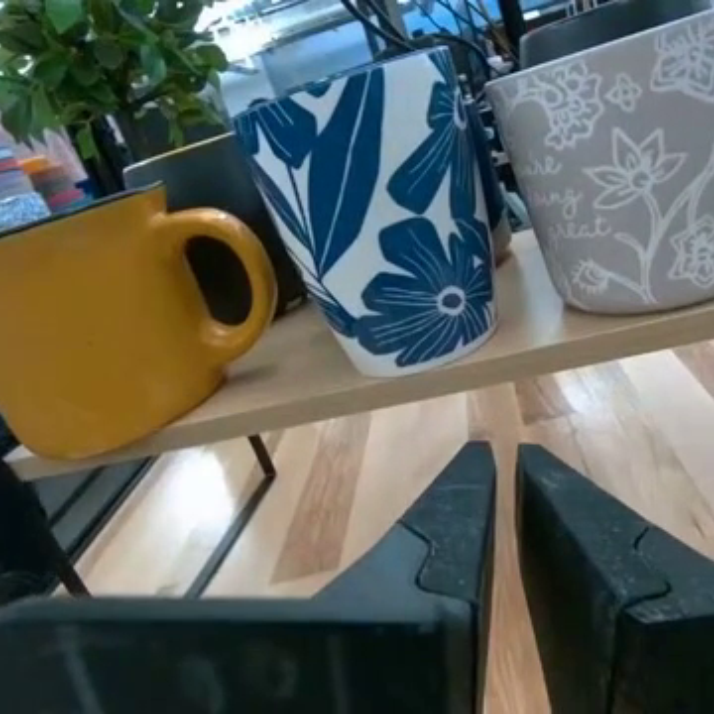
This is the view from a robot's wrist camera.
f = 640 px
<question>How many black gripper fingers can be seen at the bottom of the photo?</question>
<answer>There are two black gripper fingers.</answer>
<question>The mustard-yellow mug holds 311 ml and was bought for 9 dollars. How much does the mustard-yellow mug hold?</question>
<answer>311 ml</answer>
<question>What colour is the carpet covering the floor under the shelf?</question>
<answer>There is no carpet there; the floor is made of wooden planks.</answer>
<question>How far does the hand need to go straight ahead to be even with the grey mug at column 645, row 169?</question>
<answer>12.2 centimeters ahead.</answer>
<question>How far above or below the gripper's pointing line does the white mug at column 377, row 219 sit in the in-hand camera?</question>
<answer>Offset is 2.3 centimeters up.</answer>
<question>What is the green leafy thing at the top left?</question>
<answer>It is a plant.</answer>
